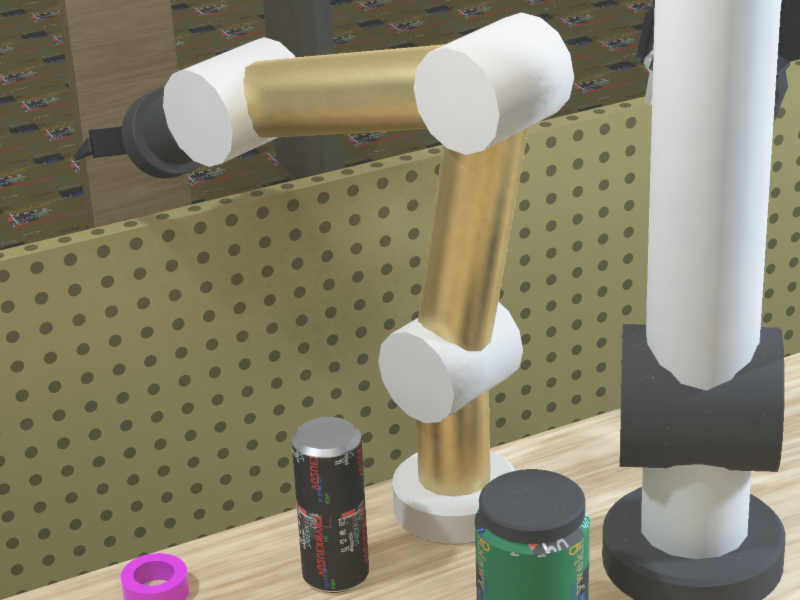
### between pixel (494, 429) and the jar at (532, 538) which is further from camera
Pixel (494, 429)

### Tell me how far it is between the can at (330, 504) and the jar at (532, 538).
0.2 m

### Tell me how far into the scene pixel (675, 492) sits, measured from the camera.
1.4 m

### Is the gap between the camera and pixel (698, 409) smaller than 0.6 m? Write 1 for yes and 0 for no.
0

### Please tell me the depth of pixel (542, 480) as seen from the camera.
1.4 m

